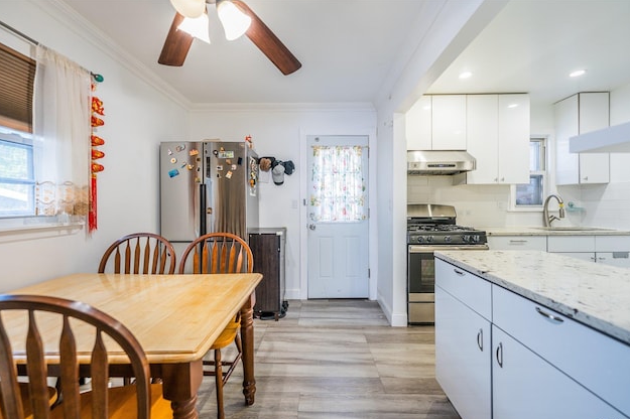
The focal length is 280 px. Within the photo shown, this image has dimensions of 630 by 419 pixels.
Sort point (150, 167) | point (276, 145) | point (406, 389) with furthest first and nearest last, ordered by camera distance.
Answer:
point (276, 145) > point (150, 167) > point (406, 389)

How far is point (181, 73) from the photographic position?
266cm

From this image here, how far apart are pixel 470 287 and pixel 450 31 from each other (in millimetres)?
1409

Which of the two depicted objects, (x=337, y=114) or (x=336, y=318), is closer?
(x=336, y=318)

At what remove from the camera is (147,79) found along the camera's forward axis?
103 inches

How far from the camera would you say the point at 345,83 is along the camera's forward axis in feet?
9.44

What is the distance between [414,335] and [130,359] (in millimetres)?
2450

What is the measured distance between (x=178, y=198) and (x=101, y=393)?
7.67 ft

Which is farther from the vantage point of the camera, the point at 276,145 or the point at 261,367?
the point at 276,145

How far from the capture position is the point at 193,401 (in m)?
0.87

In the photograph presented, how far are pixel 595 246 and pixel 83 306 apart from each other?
12.9 ft

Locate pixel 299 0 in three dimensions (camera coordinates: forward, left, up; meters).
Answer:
(1.70, 0.09, 1.27)

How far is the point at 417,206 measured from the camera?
336 centimetres

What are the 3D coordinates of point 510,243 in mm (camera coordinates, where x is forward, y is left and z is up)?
(2858, -1998, -345)

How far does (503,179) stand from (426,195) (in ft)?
2.65

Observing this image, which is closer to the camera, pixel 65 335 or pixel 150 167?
pixel 65 335

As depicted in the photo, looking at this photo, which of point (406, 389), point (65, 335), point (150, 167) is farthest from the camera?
point (150, 167)

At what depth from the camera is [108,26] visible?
197 cm

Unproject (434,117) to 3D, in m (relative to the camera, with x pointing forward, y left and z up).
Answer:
(3.10, -1.33, 1.02)

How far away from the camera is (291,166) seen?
347cm

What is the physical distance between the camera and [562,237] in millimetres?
2786

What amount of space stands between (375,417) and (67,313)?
1.61 meters

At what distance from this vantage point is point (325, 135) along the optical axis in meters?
3.54
